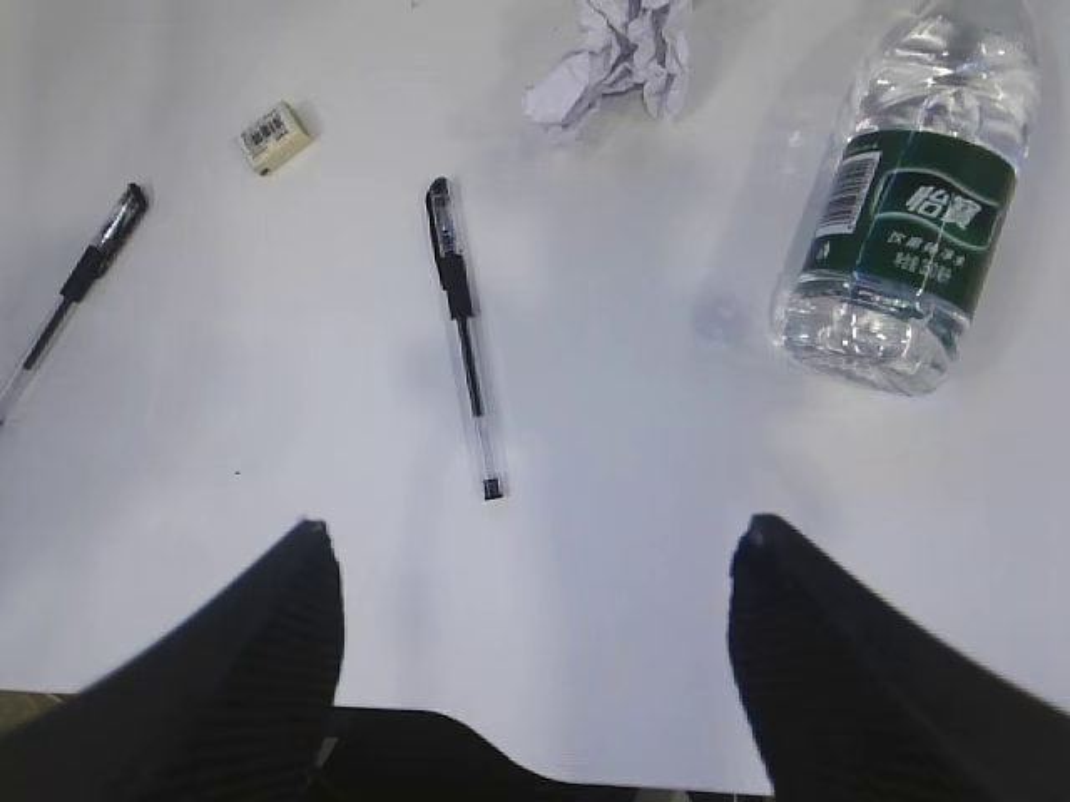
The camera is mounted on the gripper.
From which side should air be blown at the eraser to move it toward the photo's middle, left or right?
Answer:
left
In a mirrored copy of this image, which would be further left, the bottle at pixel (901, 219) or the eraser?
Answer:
the bottle
